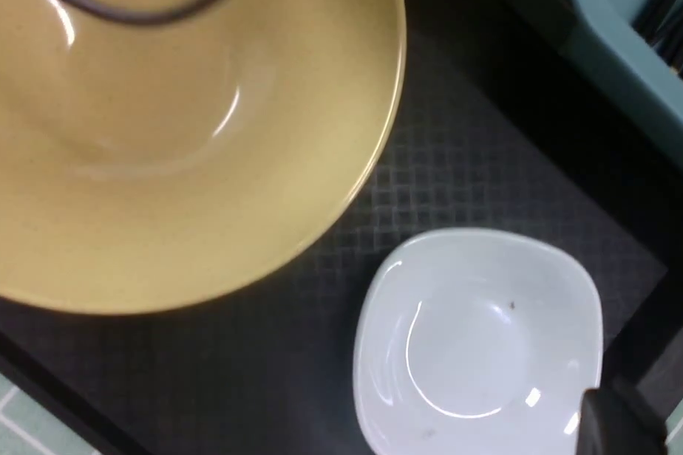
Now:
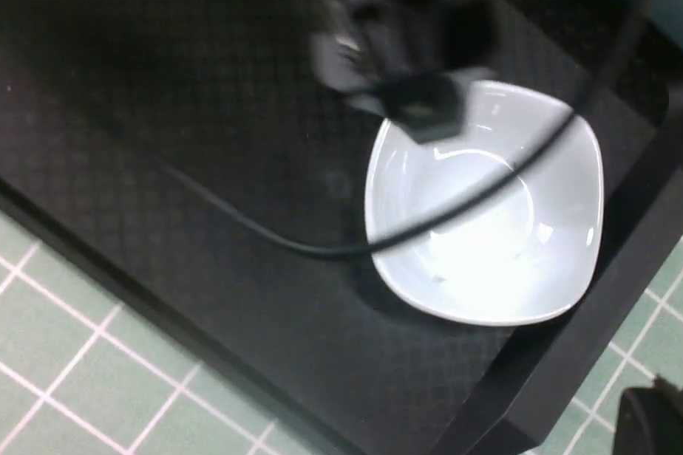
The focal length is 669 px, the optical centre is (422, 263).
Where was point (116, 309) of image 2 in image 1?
[95, 454]
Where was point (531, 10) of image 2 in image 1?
[542, 142]
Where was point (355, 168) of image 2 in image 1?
[348, 309]
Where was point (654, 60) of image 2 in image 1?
[668, 197]
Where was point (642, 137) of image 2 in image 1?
[650, 276]
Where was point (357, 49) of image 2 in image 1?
moved
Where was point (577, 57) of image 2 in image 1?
[587, 192]
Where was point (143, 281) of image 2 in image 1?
[122, 425]
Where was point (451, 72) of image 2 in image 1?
moved
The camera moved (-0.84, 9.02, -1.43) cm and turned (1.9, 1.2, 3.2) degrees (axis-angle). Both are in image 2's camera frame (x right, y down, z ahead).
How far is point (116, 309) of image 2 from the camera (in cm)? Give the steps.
Same point in image 1: (95, 454)
Lens distortion: small
With the camera's turn undone = (95, 454) rotated by (-1.9, -1.2, -3.2) degrees = (86, 499)
Shift in y = 499 - 309 = 190 px
Pixels from centre = 499 - 263 = 236 px
Depth = (focal length * move down - pixels from centre * move ahead) / shift = (669 * 9.02 - 236 * (-1.43)) / 190 = (6034.38 - (-337.48)) / 190 = 6371.86 / 190 = 33.5 cm
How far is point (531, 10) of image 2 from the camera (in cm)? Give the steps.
Same point in image 1: (542, 142)
Lens distortion: small
With the camera's turn undone = (542, 142) rotated by (-1.9, -1.2, -3.2) degrees = (521, 159)
Shift in y = 159 - 10 = 149 px
Pixels from centre = 159 - 263 = -104 px
Depth = (focal length * move down - pixels from centre * move ahead) / shift = (669 * 9.02 - (-104) * (-1.43)) / 149 = (6034.38 - 148.72) / 149 = 5885.66 / 149 = 39.5 cm
